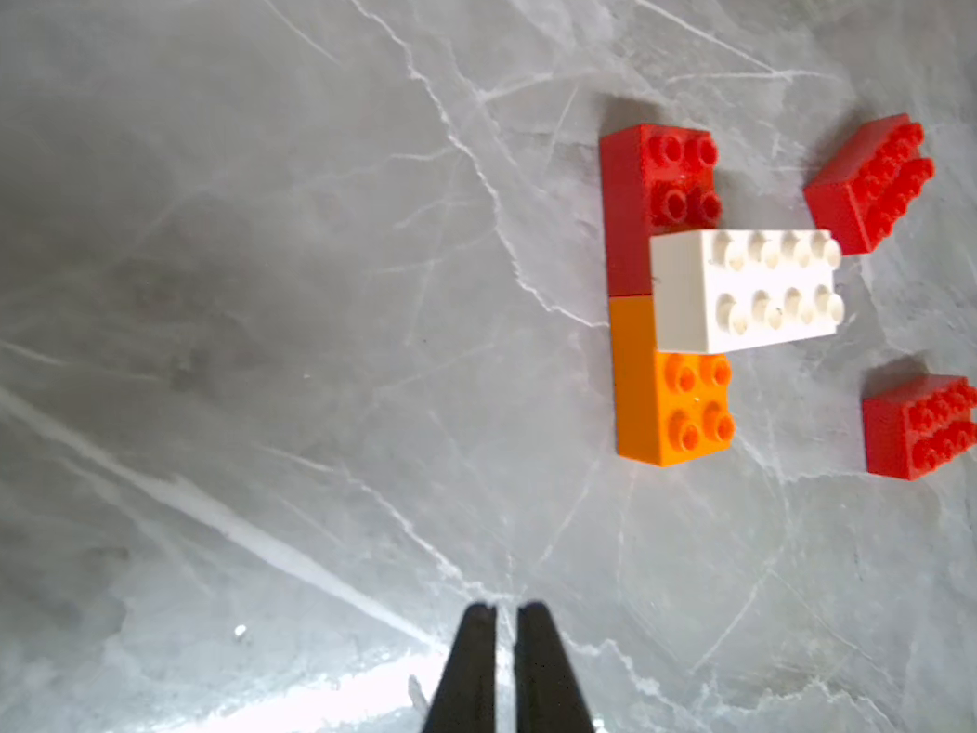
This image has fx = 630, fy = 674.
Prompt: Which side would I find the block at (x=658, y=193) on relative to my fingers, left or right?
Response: right

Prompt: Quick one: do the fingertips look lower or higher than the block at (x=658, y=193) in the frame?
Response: lower

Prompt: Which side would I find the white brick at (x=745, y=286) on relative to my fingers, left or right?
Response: right

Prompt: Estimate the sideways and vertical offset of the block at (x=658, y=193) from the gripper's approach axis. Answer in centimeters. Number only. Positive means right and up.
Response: (4.6, 2.8)

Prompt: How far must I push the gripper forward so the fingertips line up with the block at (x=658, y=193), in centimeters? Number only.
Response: 11.5

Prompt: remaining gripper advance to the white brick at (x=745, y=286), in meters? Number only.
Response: 0.096

